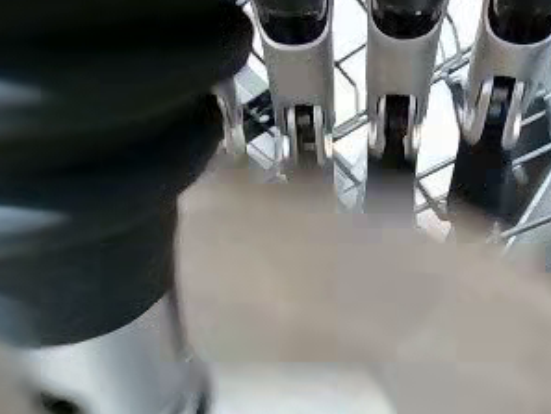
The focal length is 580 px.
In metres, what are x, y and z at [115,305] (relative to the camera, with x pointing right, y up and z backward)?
(-0.018, -0.011, -0.068)

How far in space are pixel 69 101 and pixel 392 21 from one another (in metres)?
0.102

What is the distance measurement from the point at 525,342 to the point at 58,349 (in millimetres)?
78

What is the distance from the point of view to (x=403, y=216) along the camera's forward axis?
106 mm

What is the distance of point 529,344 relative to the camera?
101 millimetres

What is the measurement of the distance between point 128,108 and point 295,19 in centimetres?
8.6

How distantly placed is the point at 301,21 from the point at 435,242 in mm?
58

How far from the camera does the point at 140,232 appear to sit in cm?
6.2

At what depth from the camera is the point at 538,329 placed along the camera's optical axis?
0.100m

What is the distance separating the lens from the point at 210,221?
10.8 centimetres

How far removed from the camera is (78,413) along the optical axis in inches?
3.15

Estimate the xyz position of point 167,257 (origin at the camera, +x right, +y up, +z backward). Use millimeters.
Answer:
(-13, -6, -70)

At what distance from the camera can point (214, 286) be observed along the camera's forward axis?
0.112 metres

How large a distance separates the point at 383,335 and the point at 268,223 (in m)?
0.032

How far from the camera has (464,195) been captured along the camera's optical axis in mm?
163

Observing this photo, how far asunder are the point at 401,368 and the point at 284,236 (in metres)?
0.036

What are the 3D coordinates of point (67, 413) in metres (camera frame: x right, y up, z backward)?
(-0.029, -0.029, -0.080)

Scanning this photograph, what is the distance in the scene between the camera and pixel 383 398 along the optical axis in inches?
4.65
